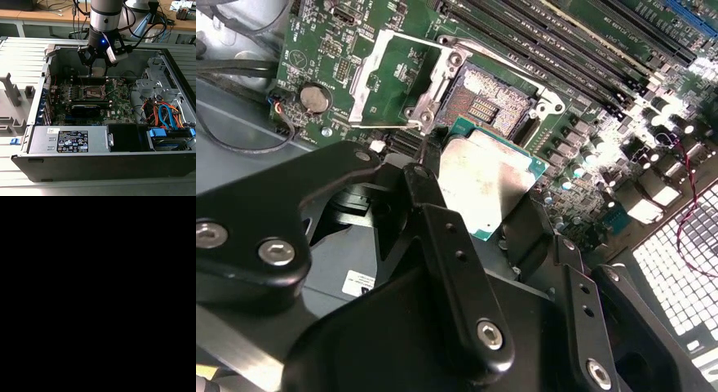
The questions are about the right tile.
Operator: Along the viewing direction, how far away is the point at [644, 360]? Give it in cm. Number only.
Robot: 9.1
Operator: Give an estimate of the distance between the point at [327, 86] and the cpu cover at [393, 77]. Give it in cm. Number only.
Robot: 4.9
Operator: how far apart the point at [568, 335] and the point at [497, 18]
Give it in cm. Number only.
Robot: 18.9
